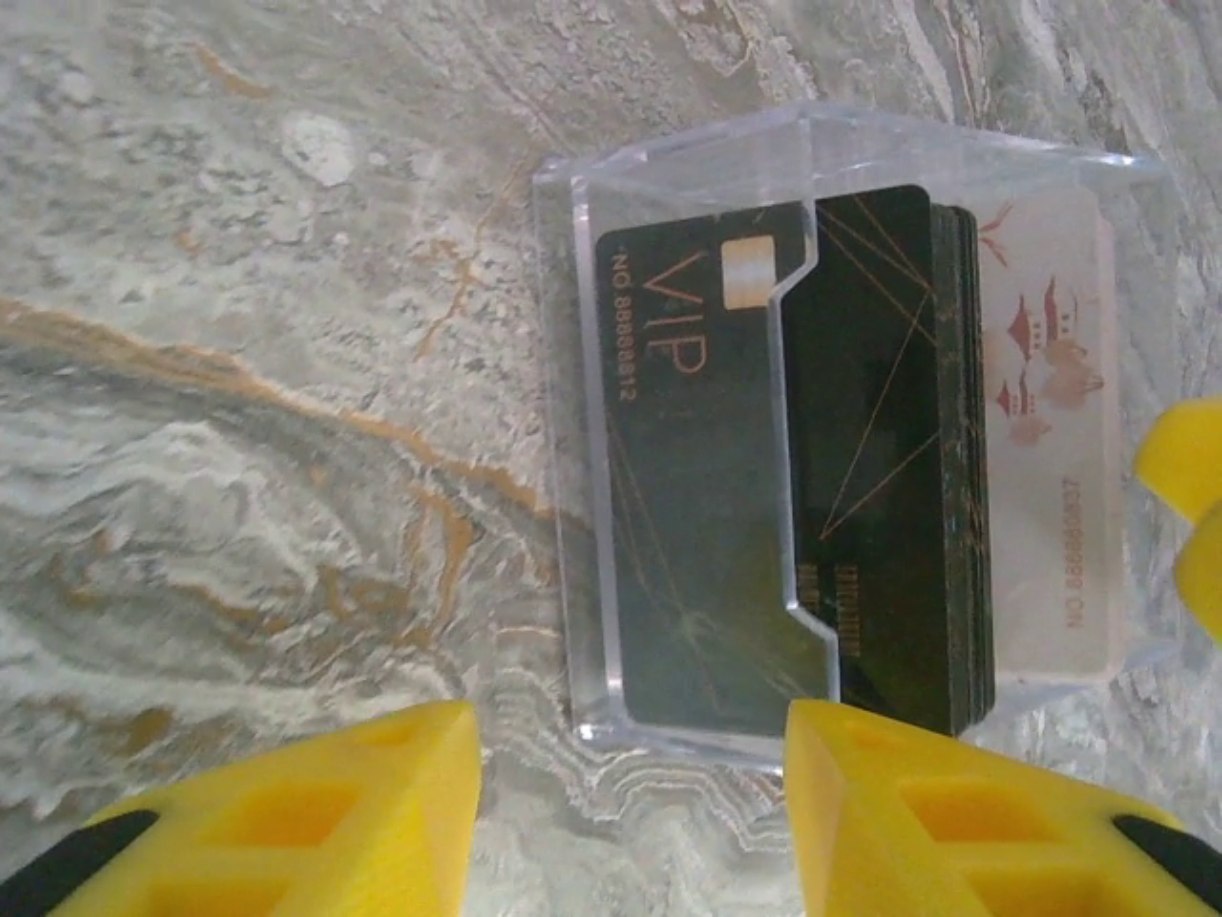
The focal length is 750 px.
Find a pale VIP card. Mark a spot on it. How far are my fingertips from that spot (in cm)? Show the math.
Where the fingertips would meet: pixel (630, 741), depth ~ 9.3 cm
Pale VIP card: pixel (1045, 247), depth ~ 13.1 cm
Ahead = object depth - fingertip depth = 13.1 - 9.3 = 3.8 cm
Right of the fingertips ~ 7.4 cm
Down from the fingertips ~ -7.2 cm
Straight-line distance = sqrt(ahead**2 + right**2 + down**2) = sqrt(3.8**2 + 7.4**2 + (-7.2)**2) = 11.0 cm
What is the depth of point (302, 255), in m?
0.109
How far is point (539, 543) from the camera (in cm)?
13.4
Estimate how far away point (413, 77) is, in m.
0.119
